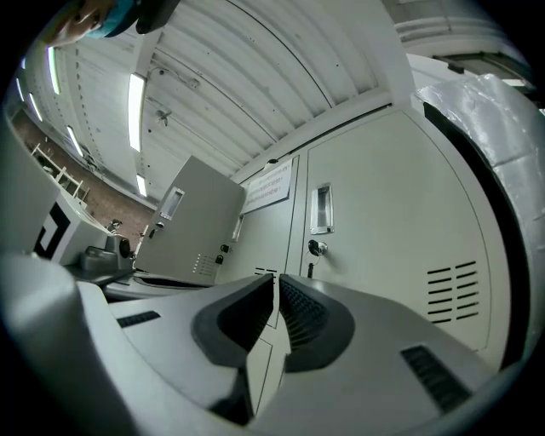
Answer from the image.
The 3D distance between the spot at pixel [317, 251] and the spot at pixel [180, 201] comes to 0.431 m.
The image puts the spot at pixel [300, 216] at a depth of 0.259 m.
The spot at pixel [180, 201] appears at a camera distance of 0.371 m.
